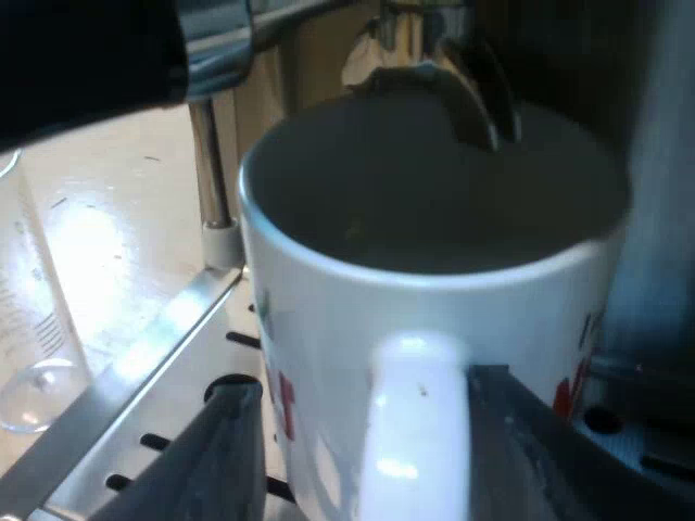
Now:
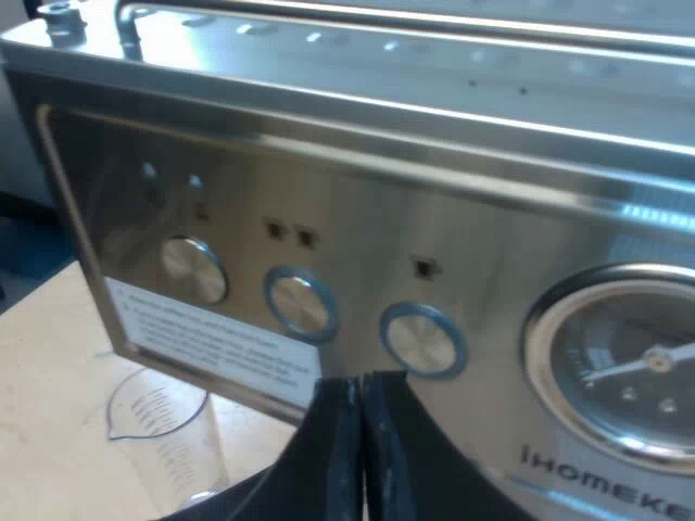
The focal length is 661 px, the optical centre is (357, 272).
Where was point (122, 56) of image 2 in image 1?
out of view
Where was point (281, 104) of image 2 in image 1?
out of view
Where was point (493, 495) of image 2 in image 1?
on the gripper
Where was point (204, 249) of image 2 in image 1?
out of view
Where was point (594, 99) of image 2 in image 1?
out of view
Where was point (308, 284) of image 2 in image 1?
out of view
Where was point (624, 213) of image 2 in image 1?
out of view
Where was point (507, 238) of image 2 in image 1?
out of view
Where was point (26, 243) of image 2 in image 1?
out of view
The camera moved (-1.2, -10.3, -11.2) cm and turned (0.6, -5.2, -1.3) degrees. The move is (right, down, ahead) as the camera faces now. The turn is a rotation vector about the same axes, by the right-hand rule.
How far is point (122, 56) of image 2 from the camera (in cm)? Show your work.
Match in image 1: out of view, so can't triangulate
Depth by eye ≈ 13.5 cm
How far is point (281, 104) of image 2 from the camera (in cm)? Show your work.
Match in image 1: out of view, so can't triangulate
Depth by eye ≈ 12.2 cm
